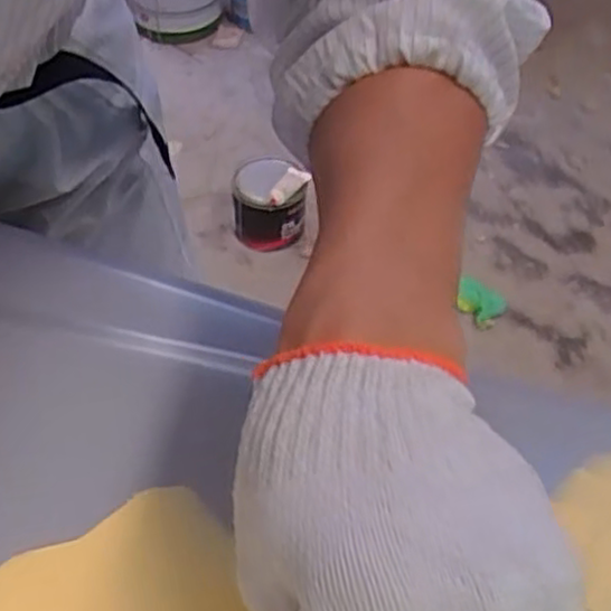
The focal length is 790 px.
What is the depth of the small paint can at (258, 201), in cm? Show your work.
Edge pixels: (269, 157), (269, 252)
Real span ≈ 19.5 cm
Apparent span = 252 - 157 = 95 px
Distance = focal length × real span / apparent span = 790 × 19.5 / 95 = 162.2 cm
